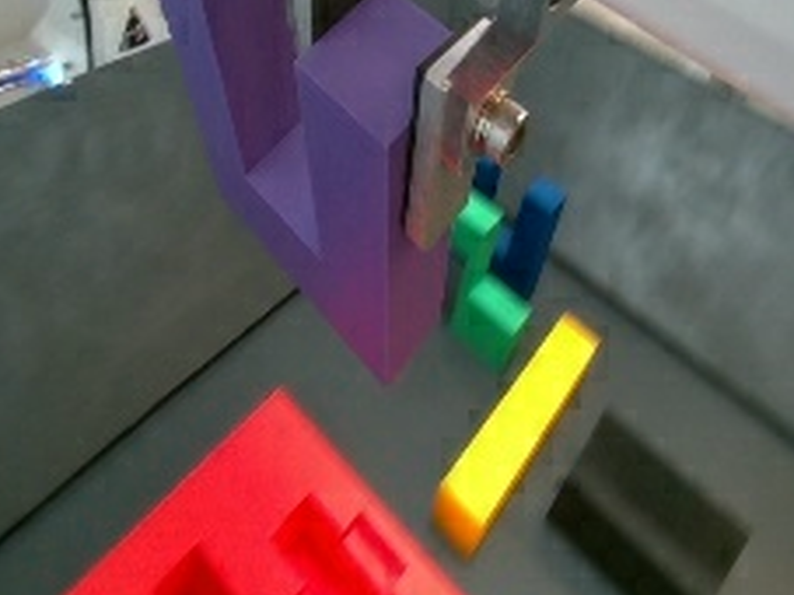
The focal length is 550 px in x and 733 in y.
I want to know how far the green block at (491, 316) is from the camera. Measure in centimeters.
50.1 cm
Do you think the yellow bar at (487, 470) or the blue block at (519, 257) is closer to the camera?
the yellow bar
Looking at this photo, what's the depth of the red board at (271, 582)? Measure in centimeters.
33.4 cm
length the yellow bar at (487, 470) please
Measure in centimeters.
20.3 cm
